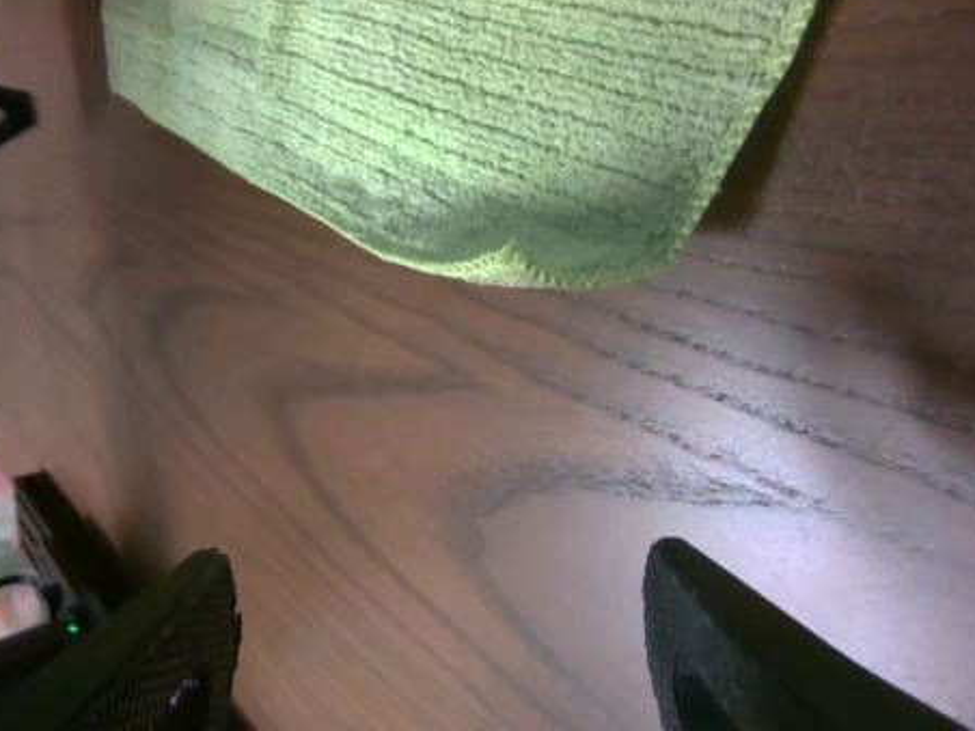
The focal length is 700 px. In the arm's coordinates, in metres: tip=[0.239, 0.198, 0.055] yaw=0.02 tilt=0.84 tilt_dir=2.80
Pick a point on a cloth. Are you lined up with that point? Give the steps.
Cloth: pixel (492, 104)
Going straight down, the gripper lands at: (678, 473)
Gap right in the image ≈ -0.048 m
Gap up in the image ≈ 0.078 m
Image right, in the arm's axes = (cos(yaw), sin(yaw)) = (cos(0.02), sin(0.02)) = (1.000, 0.020)
Image up, in the arm's axes = (-sin(yaw), cos(yaw)) = (-0.020, 1.000)
Move = gap right × image right + gap up × image up = -0.048 × (1.000, 0.020) + 0.078 × (-0.020, 1.000) = (-0.050, 0.077) m
New position = tip + move = (0.239, 0.198) + (-0.050, 0.077) = (0.189, 0.275) m
Length of the move = √((-0.050)² + 0.077²) = 0.092 m
Lined up (within 0.02 m)? 0.092 ≥ 0.02, so no
